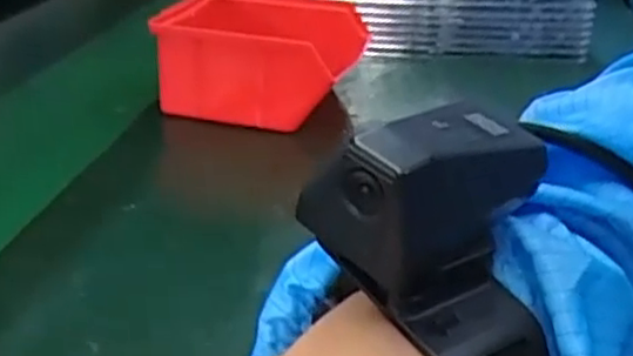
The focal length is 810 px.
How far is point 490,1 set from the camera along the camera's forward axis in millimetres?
694

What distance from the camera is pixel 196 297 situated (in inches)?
14.67

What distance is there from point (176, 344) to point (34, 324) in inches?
2.51

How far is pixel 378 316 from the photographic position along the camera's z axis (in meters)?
0.203

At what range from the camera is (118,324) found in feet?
1.158

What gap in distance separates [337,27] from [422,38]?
0.364 ft

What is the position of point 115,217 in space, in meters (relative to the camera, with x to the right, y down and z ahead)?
(-0.109, 0.022, 0.436)

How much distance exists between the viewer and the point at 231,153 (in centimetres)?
53.0

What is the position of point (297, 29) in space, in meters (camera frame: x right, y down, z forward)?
(-0.015, -0.114, 0.624)

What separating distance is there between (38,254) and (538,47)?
47.7cm

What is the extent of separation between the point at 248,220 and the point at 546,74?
36.9 centimetres

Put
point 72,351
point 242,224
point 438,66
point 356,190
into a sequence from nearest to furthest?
point 356,190 < point 72,351 < point 242,224 < point 438,66

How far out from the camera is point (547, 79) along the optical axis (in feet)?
2.311

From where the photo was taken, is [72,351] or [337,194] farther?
[72,351]

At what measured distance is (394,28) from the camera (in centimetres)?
70.1

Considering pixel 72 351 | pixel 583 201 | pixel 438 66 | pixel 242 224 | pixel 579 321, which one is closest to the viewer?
pixel 579 321

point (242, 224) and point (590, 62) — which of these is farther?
point (590, 62)

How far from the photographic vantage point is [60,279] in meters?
0.377

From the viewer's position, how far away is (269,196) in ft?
1.539

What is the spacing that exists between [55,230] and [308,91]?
0.624 feet

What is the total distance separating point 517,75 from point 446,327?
524mm

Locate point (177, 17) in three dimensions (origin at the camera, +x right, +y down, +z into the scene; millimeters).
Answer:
(-102, -119, 591)
